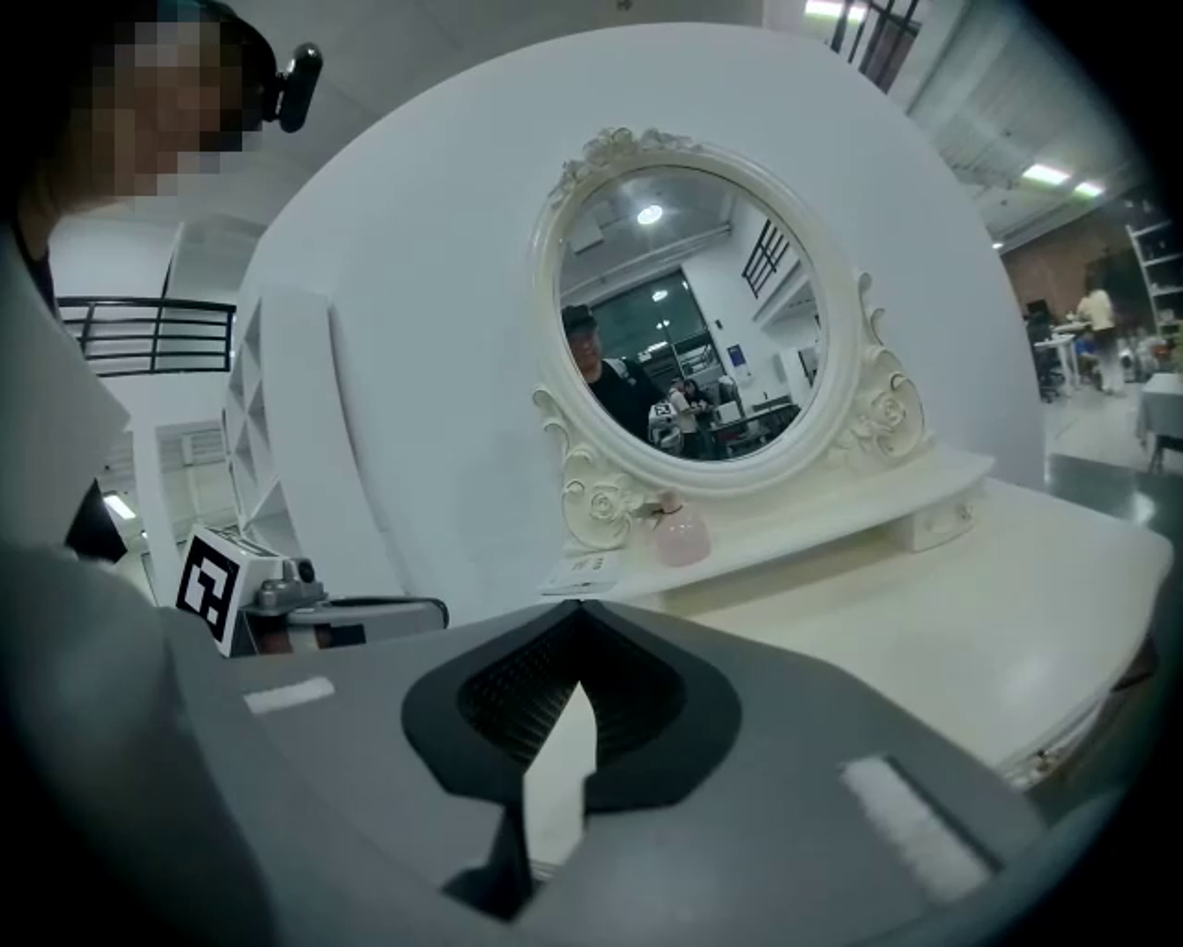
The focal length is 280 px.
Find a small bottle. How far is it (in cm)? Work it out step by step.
Location: (684, 541)
Endpoints: (655, 531), (702, 523)
Apparent span = √((702 - 655)² + (531 - 523)²) = 48 px
True span ≈ 6.8 cm
Distance = focal length × true span / apparent span = 280 × 6.8 / 48 = 39.7 cm
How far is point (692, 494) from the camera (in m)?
0.428
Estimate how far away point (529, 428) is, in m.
0.528
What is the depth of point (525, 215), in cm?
43.7
